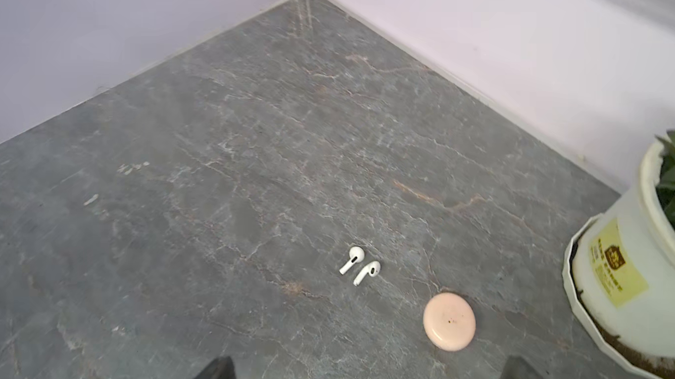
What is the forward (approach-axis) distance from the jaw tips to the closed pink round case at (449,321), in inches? Approx. 6.5 inches.
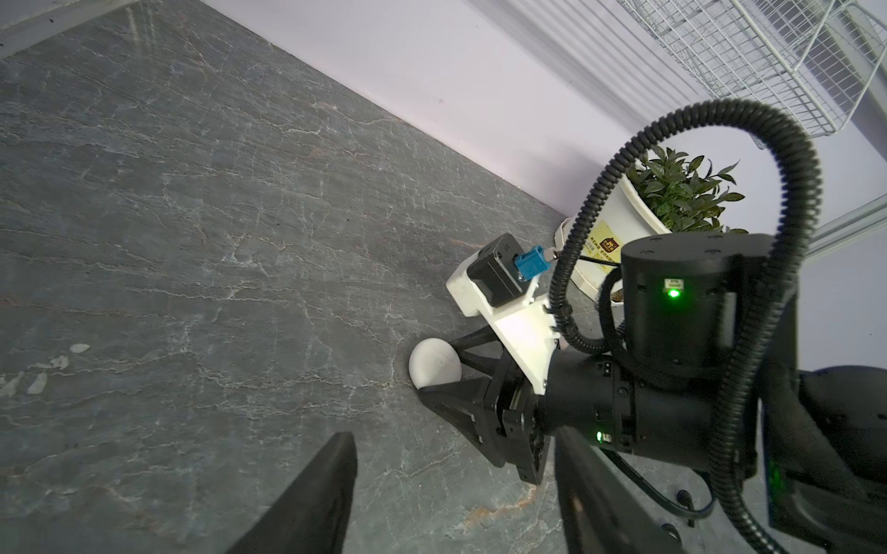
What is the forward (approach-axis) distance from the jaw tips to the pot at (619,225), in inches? Approx. 13.7 inches.
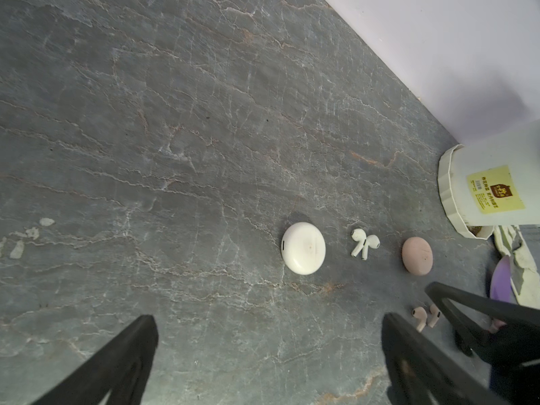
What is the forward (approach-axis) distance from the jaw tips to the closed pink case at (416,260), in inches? Approx. 7.0 inches.
